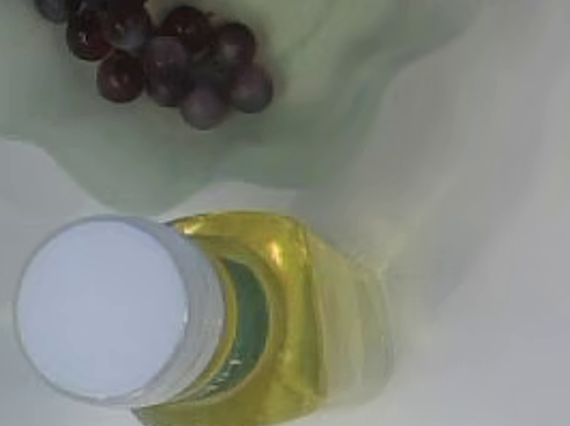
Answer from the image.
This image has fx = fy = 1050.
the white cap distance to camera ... 9 inches
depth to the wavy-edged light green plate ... 17 inches
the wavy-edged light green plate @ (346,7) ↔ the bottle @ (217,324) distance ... 9 inches
